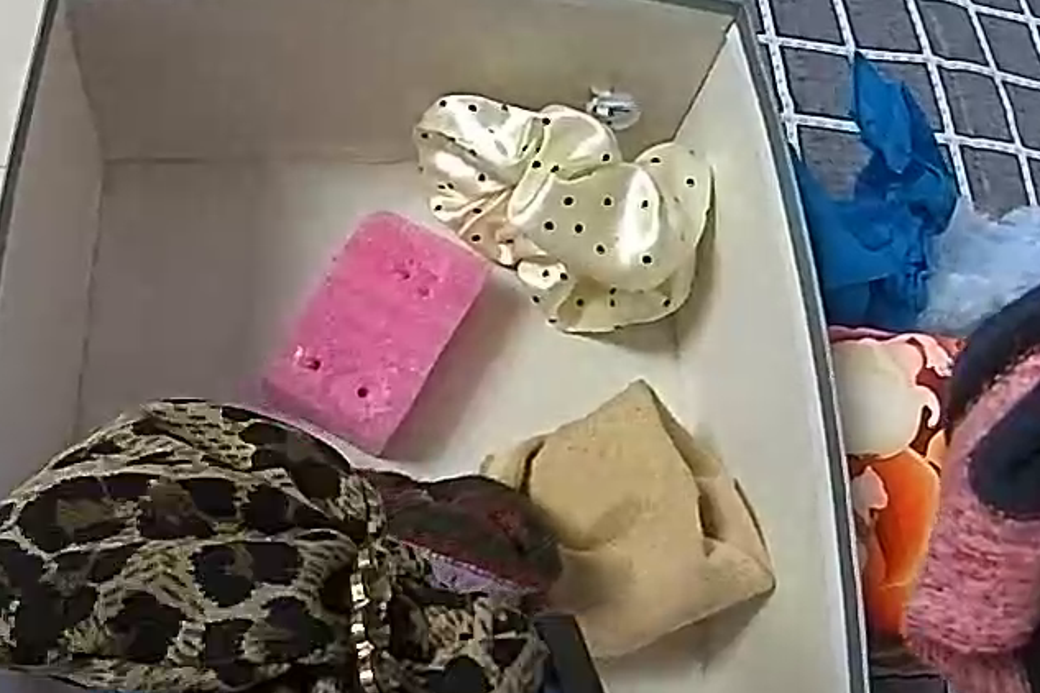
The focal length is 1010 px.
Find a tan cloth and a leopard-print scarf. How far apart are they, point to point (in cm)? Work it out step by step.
Tan cloth: at (653, 523), depth ≈ 26.0 cm
Leopard-print scarf: at (197, 552), depth ≈ 9.9 cm
Gap across the image ≈ 9.3 cm
Depth gap = 26.0 - 9.9 = 16.1 cm
Straight-line distance = √(gap across the image² + depth gap²) = √(9.3² + 16.1²) = 18.6 cm
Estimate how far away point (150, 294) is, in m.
0.328
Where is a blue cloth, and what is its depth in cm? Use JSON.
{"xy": [873, 242], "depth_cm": 30.1}
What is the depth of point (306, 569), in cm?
10.2
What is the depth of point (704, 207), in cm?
29.6
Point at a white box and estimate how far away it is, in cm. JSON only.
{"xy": [216, 122], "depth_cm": 32.8}
